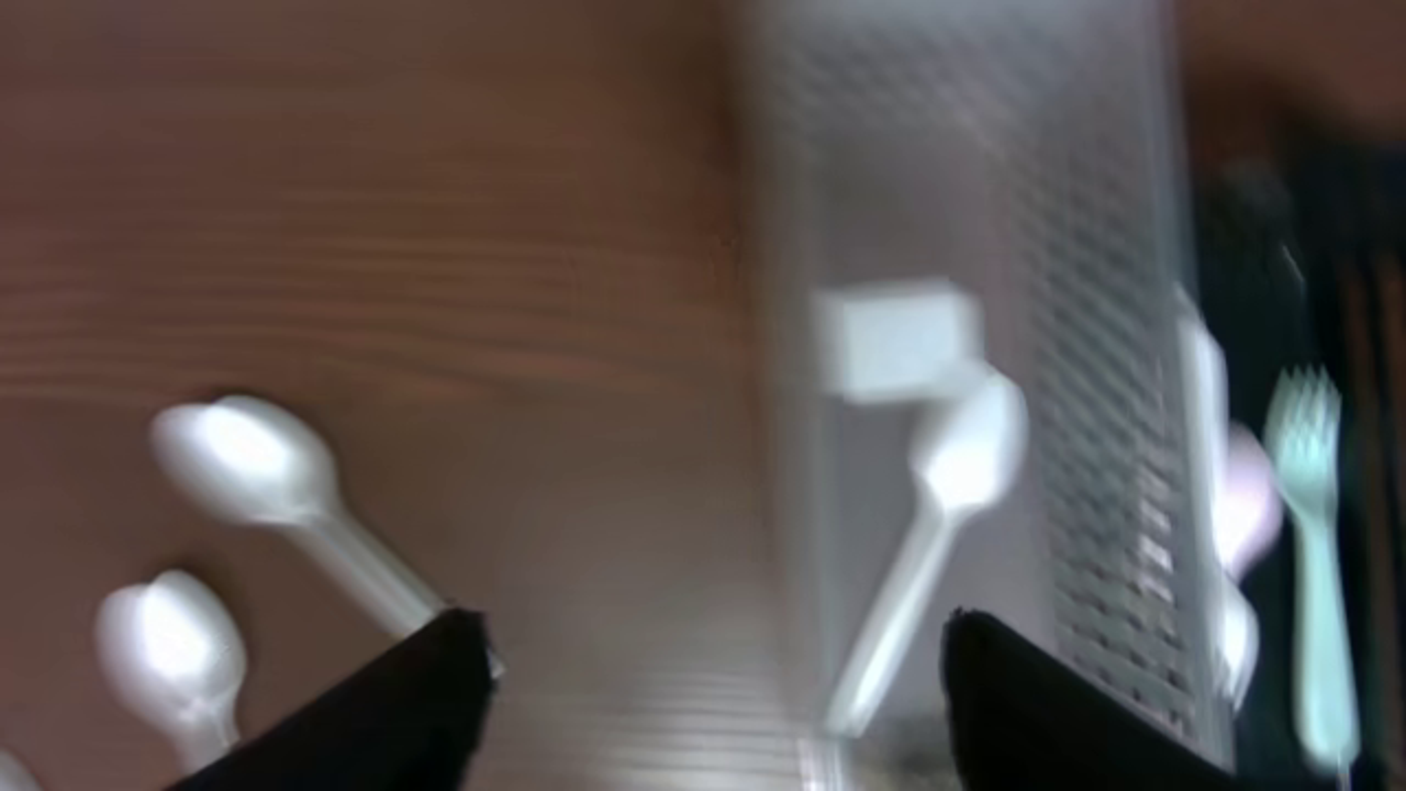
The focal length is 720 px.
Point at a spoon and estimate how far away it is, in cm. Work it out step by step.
Location: (168, 636)
Opposite edges: (121, 698), (241, 638)
Apparent size = sqrt((241 - 121)^2 + (698 - 638)^2) = 134 px
Real size ≈ 6.2 cm
Depth = focal length * real size / apparent size = 720 * 6.2 / 134 = 33.3 cm
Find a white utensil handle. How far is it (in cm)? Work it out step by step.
Location: (906, 594)
Opposite edges: (843, 735), (939, 516)
Apparent size = sqrt((939 - 843)^2 + (735 - 516)^2) = 239 px
Real size ≈ 10.5 cm
Depth = focal length * real size / apparent size = 720 * 10.5 / 239 = 31.6 cm
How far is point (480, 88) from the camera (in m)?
0.325
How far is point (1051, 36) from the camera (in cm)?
31.9
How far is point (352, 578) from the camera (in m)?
0.317
